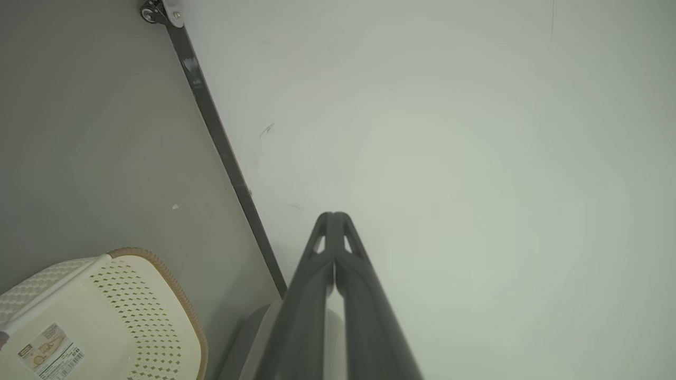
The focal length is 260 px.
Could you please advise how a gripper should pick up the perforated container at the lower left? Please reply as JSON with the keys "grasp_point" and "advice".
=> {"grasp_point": "rim", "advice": "Pinch the rim with one finger inside and one outside, then lift gently so it does not tip."}
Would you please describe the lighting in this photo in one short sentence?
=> The lighting is soft and fairly even, with a slight greenish tint.
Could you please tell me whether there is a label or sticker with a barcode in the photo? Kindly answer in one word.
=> Yes
Is the basket @ (132, 295) or pixel (513, 266) the nearer one?
=> The basket @ (132, 295).
